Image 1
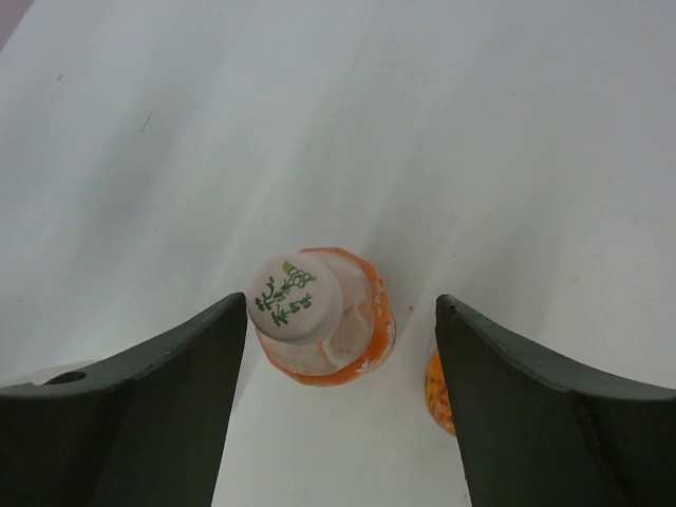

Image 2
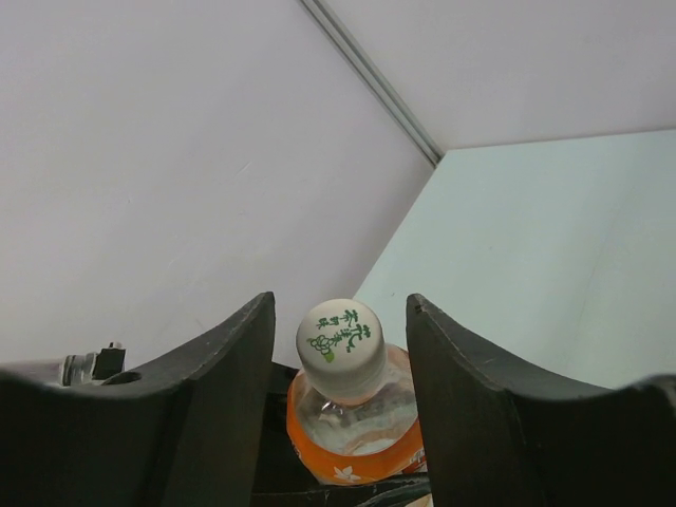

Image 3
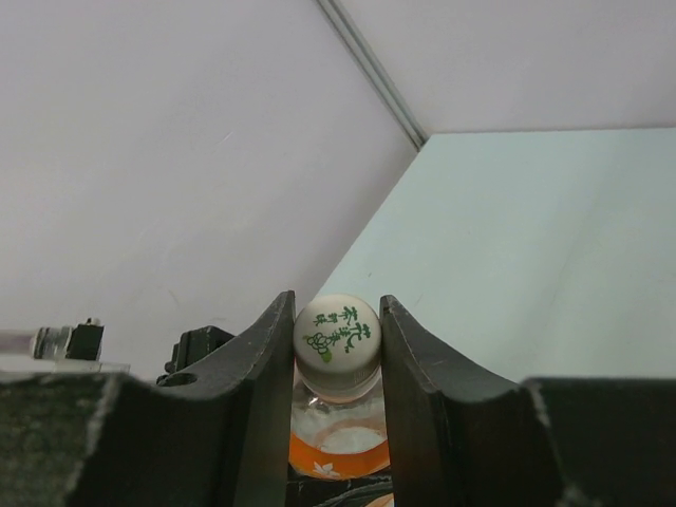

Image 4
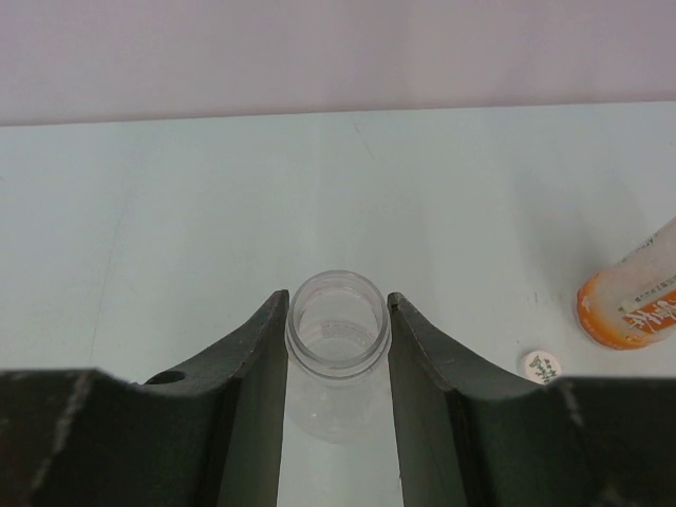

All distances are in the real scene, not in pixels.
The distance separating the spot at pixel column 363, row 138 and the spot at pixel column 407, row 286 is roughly 18.0cm.
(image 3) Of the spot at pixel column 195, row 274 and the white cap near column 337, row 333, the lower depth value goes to the white cap near column 337, row 333.
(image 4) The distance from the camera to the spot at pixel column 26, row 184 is 44.0cm.
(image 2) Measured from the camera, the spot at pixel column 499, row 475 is 6.5cm away.
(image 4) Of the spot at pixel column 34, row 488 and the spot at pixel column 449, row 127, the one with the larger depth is the spot at pixel column 449, row 127.
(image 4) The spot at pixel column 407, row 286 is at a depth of 37.0cm.
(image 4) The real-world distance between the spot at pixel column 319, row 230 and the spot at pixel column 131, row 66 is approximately 26.1cm.
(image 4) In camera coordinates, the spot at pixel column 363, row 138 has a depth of 45.3cm.
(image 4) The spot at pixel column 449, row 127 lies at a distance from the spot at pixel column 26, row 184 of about 46.3cm.
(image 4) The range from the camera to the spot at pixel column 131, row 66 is 42.2cm.
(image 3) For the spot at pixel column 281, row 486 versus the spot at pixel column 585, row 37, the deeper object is the spot at pixel column 585, row 37.
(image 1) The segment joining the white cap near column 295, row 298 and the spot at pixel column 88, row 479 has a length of 7.7cm.
